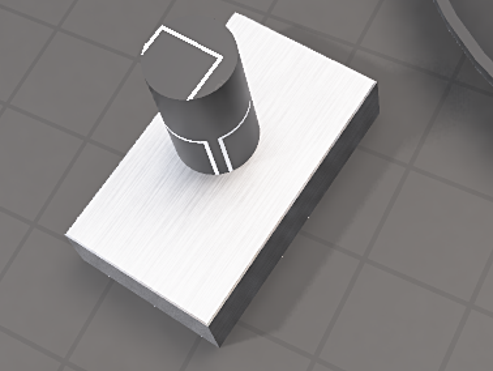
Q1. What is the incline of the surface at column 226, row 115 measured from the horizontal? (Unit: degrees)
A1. 90

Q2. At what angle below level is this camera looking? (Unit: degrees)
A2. 64

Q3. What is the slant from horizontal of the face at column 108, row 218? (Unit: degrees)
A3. 0

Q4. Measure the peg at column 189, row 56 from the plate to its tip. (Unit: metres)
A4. 0.040

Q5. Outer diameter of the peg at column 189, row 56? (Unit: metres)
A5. 0.023

